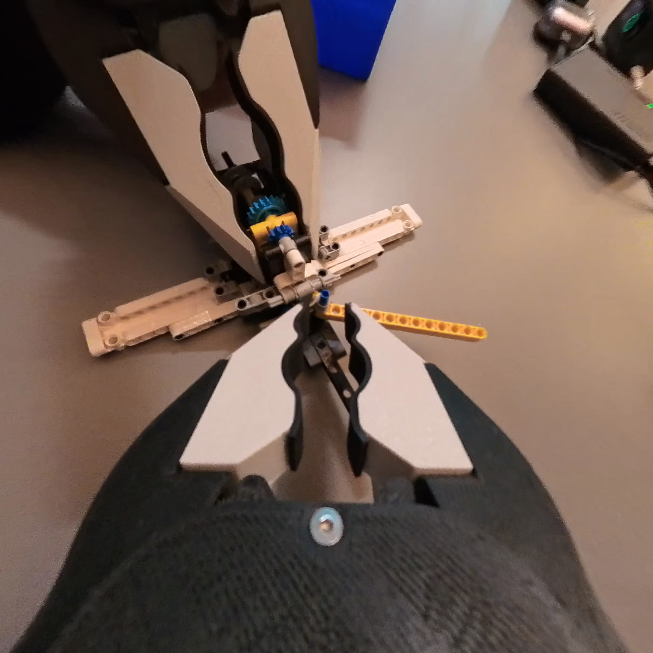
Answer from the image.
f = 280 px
**Question:** Need the farther of the spot at <137, 453> and the spot at <322, 470> from the camera.
**Answer:** The spot at <322, 470> is further away.

**Question:** How distant is the spot at <136, 617> from the spot at <322, 470>?
**Answer:** Somewhere around 14.0 cm.

**Question:** Between the spot at <136, 617> and the spot at <629, 406>, which is further from where the shot was taken?
**Answer:** Farther: the spot at <629, 406>

